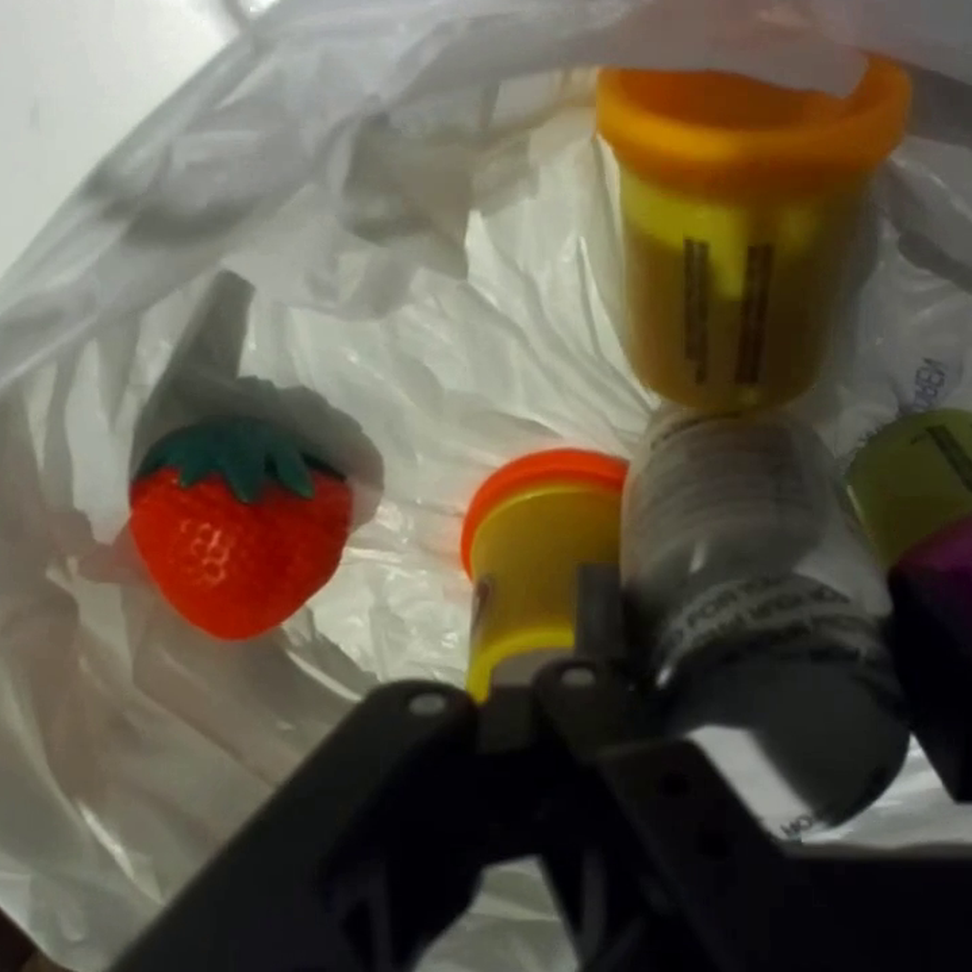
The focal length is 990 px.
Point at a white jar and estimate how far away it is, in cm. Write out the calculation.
Position in the image: (752, 577)
Edges: (650, 651), (881, 579)
Size in the image = √((881 − 650)² + (651 − 579)²) = 242 px
Physical size ≈ 3.7 cm
Depth = focal length × physical size / size in the image = 990 × 3.7 / 242 = 15.1 cm
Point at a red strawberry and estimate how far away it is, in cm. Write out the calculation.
Position in the image: (241, 507)
Edges: (171, 604), (292, 443)
Size in the image = √((292 − 171)² + (604 − 443)²) = 201 px
Physical size ≈ 4.3 cm
Depth = focal length × physical size / size in the image = 990 × 4.3 / 201 = 21.2 cm
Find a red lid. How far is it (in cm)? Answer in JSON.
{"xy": [565, 463], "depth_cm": 22.4}
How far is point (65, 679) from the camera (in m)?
0.205
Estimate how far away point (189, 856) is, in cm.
21.9
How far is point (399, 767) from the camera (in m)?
0.106
